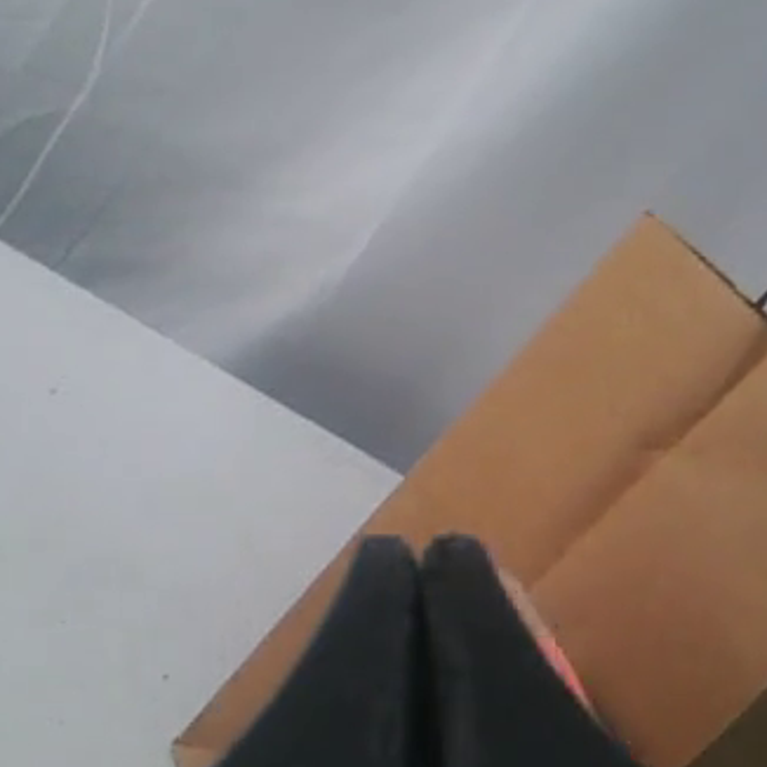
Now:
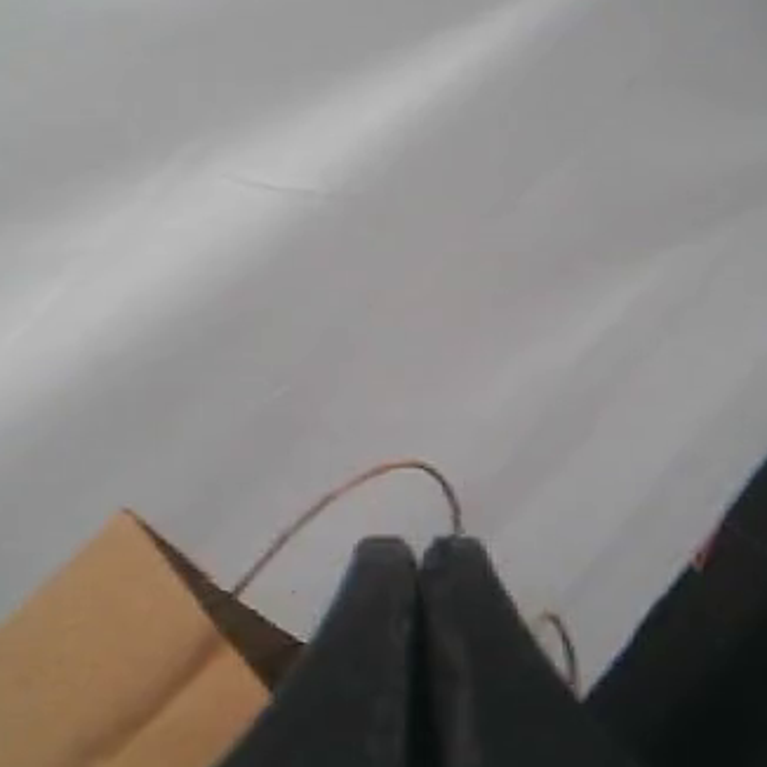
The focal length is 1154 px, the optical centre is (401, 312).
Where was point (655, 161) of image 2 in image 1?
out of view
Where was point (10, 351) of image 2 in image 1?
[472, 100]
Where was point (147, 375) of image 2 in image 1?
[606, 111]
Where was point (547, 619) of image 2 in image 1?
out of view
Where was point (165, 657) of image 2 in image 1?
[714, 353]
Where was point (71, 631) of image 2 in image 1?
[610, 333]
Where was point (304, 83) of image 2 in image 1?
out of view
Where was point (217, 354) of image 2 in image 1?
[677, 81]
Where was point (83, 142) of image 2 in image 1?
out of view
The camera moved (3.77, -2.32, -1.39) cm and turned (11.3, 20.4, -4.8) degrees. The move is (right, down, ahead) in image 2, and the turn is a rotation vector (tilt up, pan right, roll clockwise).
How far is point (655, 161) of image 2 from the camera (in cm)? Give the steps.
Same point in image 1: out of view, so can't triangulate
Depth ≈ 108.1 cm
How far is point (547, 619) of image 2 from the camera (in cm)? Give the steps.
Same point in image 1: out of view, so can't triangulate
Depth ≈ 112.0 cm
